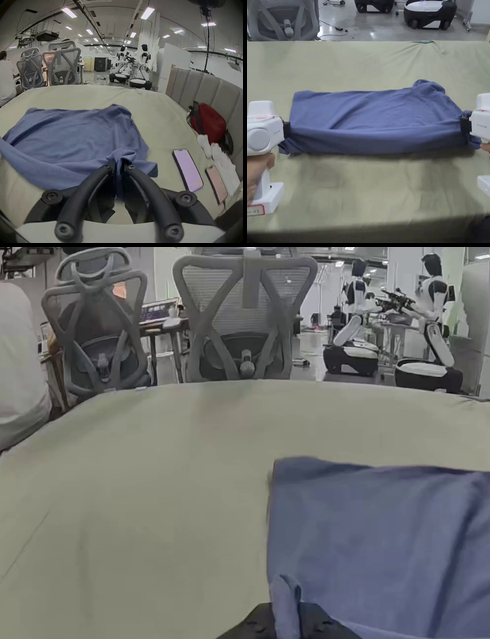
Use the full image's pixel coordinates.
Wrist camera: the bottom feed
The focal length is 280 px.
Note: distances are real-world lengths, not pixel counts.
**Now find how far pixel <406, 335> is from pixel <182, 608>.**
about 4.00 m

**Give me the depth of pixel <406, 335>.**
about 3.17 m

**Distance to pixel <333, 346> exceeds distance to pixel <361, 422> by how much?**
about 2.83 m

**Between pixel <475, 326> and pixel <361, 422>, what's the distance?**
about 3.11 m

**Between pixel <290, 345> and pixel <475, 326>, what's closest to the camera?**
pixel <290, 345>

**whats closer to the camera pixel <182, 608> or pixel <425, 286>**
pixel <182, 608>

**how far apart pixel <333, 346> and pixel <290, 345>**
about 2.55 m

